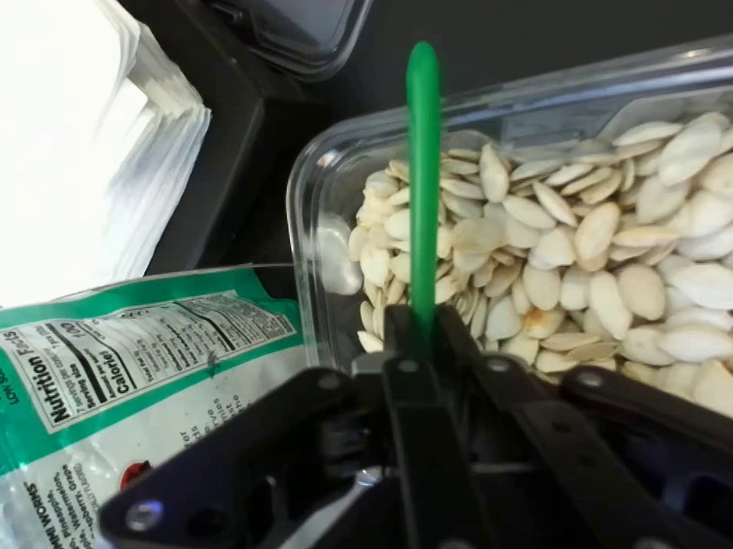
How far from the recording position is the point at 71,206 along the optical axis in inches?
10.30

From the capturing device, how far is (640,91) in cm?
15.4

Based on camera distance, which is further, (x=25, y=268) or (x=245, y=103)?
(x=25, y=268)

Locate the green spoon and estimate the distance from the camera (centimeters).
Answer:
[424, 183], 14.8 centimeters

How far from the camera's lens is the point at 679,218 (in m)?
0.172

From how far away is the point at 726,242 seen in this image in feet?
0.557

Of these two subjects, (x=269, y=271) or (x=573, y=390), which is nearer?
(x=573, y=390)

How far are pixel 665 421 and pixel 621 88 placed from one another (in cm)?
8.9

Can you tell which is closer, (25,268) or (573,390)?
(573,390)

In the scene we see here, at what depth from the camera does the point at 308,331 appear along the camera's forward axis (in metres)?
0.215

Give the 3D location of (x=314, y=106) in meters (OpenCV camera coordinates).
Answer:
(-0.026, -0.081, 0.270)

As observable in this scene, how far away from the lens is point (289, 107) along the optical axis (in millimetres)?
256

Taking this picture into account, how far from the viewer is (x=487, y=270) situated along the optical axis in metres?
0.201

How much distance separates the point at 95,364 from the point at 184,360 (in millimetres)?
36

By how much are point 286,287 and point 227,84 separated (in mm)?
112

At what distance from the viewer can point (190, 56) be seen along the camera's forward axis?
0.269m

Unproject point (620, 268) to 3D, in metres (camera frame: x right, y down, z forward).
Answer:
(0.083, -0.002, 0.192)

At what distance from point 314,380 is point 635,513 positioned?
6.3cm
